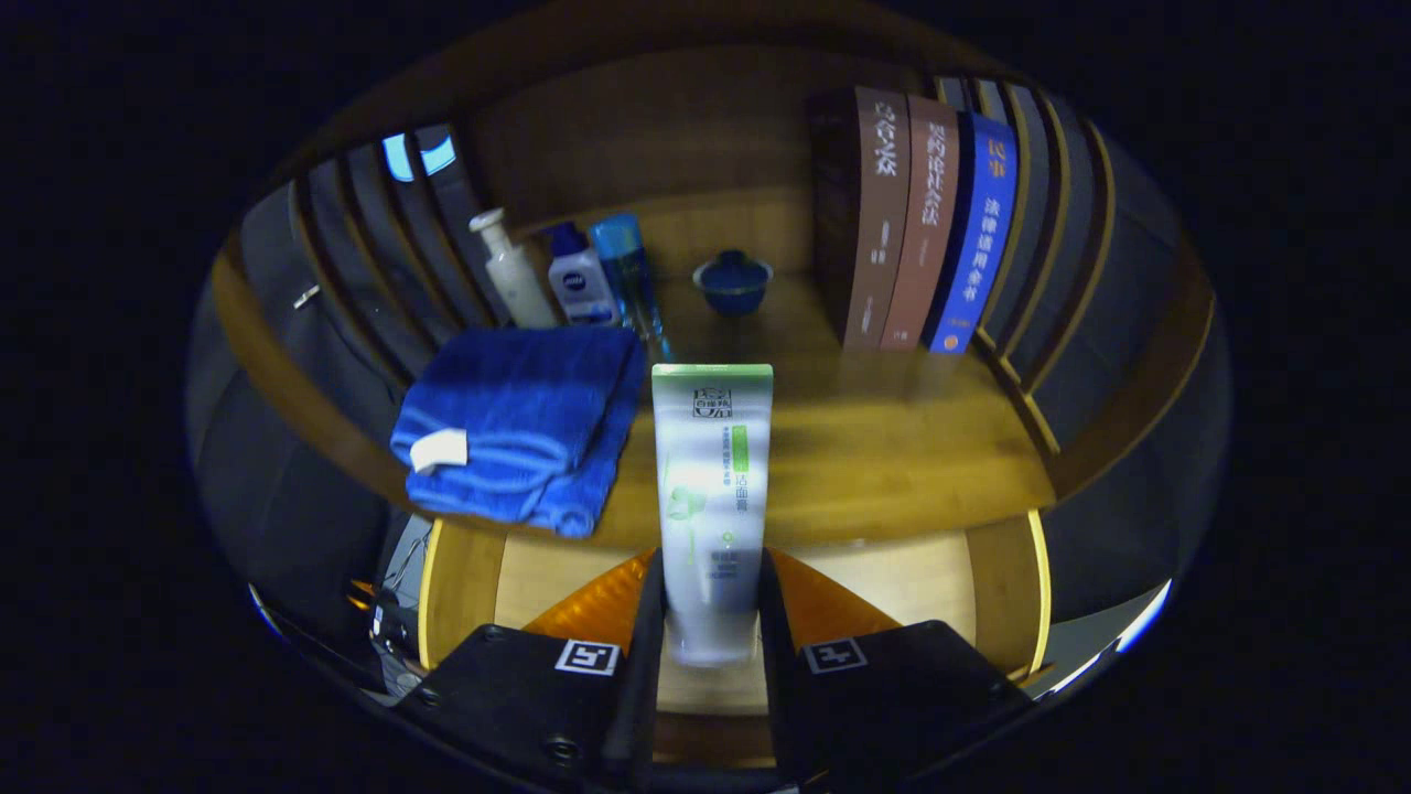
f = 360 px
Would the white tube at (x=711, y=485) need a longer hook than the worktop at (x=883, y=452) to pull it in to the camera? No
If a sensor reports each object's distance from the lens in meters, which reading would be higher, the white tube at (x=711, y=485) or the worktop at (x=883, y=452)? The worktop
